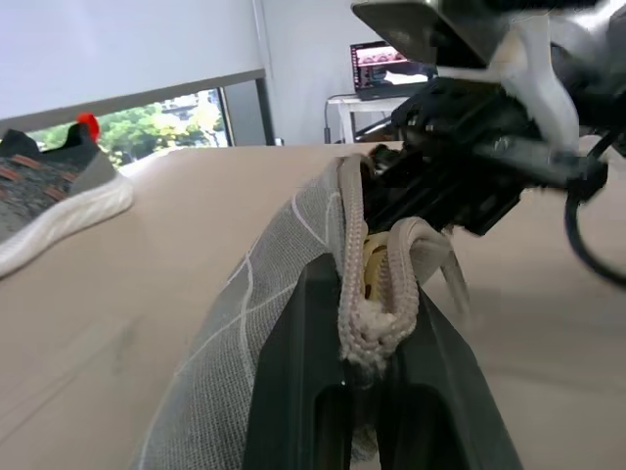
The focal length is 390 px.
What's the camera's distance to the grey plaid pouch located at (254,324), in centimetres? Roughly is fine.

10

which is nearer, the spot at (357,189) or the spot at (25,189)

spot at (357,189)

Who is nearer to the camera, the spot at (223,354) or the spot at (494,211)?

spot at (223,354)

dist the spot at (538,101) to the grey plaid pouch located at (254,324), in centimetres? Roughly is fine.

12

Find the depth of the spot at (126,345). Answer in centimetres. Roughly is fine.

26

